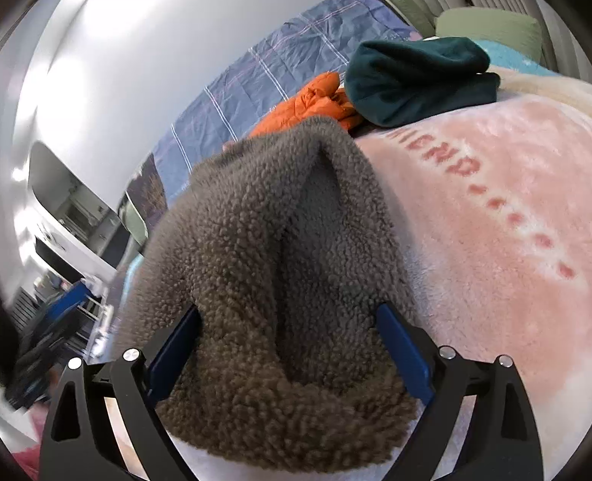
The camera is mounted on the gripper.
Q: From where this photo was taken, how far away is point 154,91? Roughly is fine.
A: about 105cm
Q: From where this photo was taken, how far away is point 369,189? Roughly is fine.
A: about 16cm
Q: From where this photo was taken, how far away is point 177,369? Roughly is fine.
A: about 8cm
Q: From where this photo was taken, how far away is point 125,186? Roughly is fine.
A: about 148cm
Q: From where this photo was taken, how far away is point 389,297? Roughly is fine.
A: about 12cm
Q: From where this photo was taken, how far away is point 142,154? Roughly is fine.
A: about 132cm
